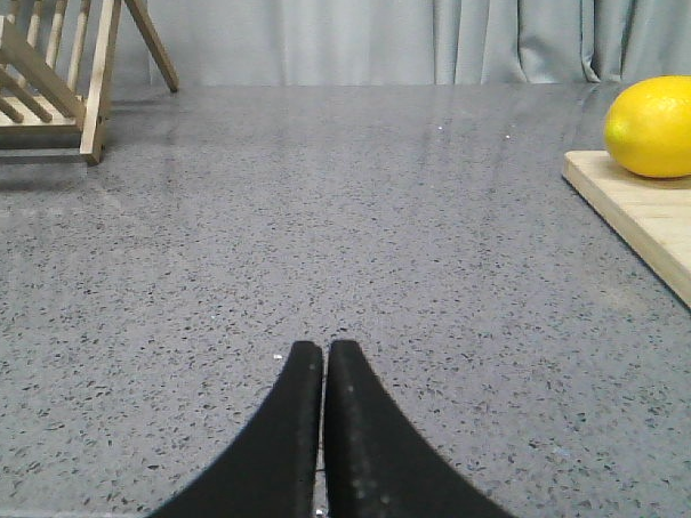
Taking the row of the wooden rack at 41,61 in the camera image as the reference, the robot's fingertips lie below it.
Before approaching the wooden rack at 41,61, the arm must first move 0.195 m to the left and 0.038 m up.
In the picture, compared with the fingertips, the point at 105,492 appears lower.
